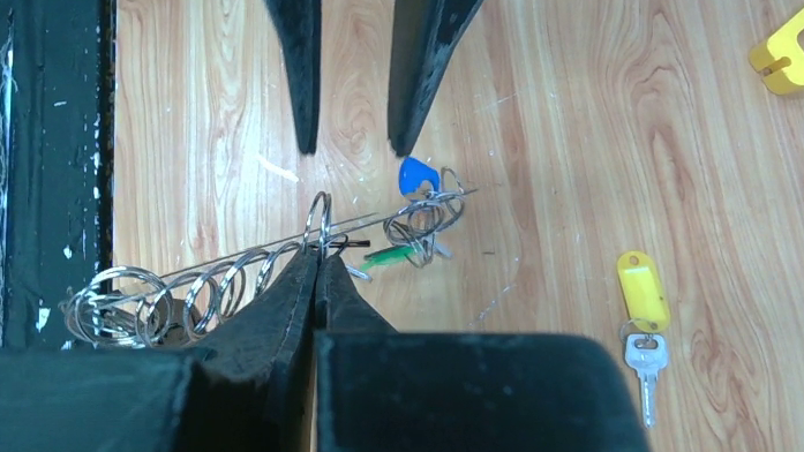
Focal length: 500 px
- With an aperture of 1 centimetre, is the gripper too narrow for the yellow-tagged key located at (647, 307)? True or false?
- true
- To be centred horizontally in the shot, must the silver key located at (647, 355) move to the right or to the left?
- left
